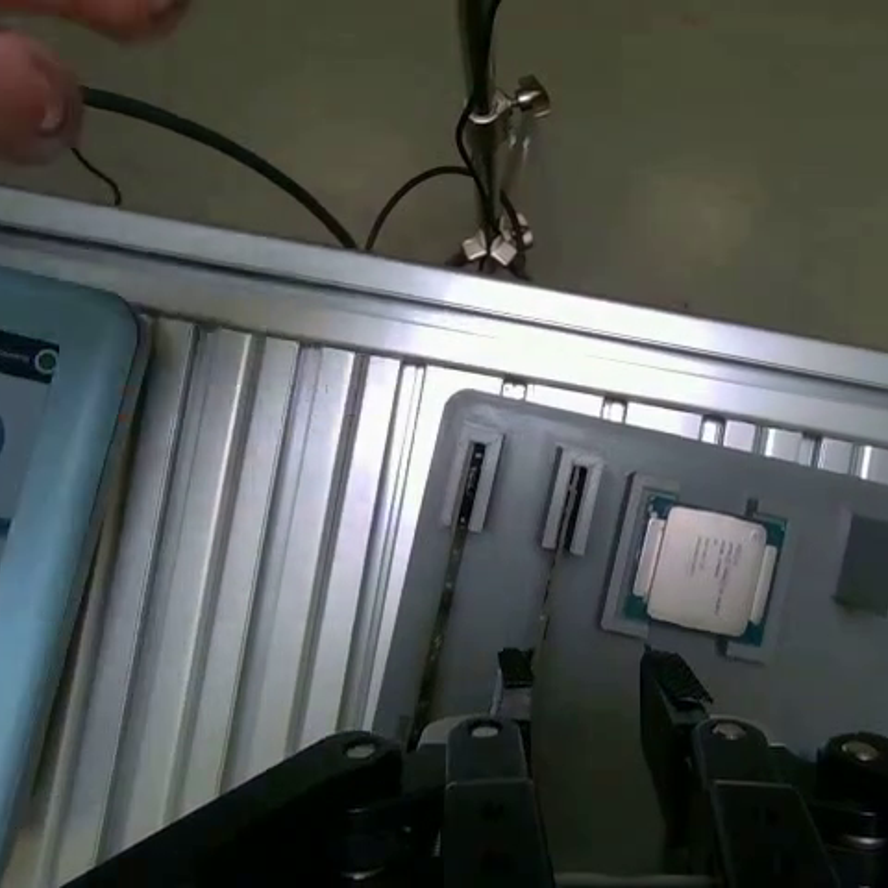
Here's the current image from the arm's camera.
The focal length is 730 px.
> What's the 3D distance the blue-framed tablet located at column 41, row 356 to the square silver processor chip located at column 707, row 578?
0.239 m
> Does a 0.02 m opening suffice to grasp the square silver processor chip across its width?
no
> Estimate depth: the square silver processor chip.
0.263 m
